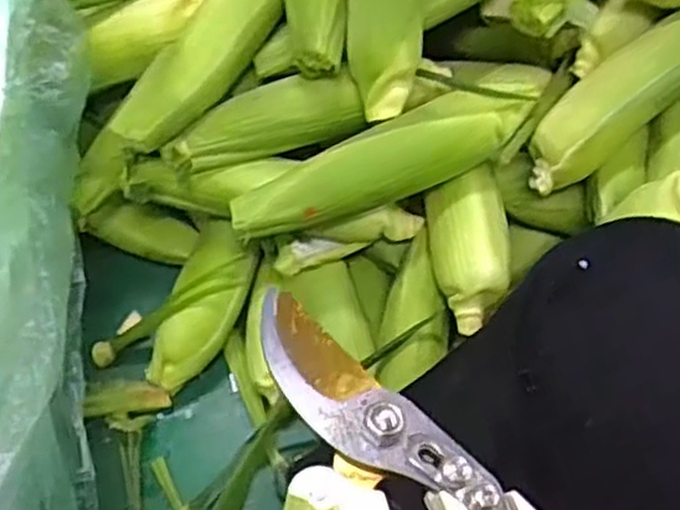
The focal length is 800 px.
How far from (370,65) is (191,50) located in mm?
135

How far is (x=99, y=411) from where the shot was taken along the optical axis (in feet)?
2.245

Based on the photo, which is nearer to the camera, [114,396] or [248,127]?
[248,127]

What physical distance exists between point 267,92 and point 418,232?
16.3cm

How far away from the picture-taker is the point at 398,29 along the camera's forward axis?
58.2 centimetres

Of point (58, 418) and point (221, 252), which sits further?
point (221, 252)

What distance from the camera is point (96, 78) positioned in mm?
648

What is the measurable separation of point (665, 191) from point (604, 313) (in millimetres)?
155

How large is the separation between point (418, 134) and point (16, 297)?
0.986 ft

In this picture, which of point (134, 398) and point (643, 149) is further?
point (134, 398)

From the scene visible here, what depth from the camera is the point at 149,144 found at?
60.3 cm

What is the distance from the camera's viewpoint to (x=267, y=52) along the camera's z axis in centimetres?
64.1

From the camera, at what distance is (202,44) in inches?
23.54

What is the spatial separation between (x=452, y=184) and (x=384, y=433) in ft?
1.285

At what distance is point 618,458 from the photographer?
15.49 inches

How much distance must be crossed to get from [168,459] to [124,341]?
4.45 inches

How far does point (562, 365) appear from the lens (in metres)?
0.418

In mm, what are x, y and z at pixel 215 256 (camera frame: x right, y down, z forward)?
(-108, 1, 688)

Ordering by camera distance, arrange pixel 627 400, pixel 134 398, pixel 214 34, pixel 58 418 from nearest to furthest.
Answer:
pixel 627 400
pixel 58 418
pixel 214 34
pixel 134 398

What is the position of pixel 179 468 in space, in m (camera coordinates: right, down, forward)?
(-0.133, 0.177, 0.660)

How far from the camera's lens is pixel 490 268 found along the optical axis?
23.36 inches

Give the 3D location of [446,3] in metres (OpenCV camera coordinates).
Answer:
(0.083, -0.198, 0.624)

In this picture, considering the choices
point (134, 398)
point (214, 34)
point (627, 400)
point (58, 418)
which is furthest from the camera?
point (134, 398)
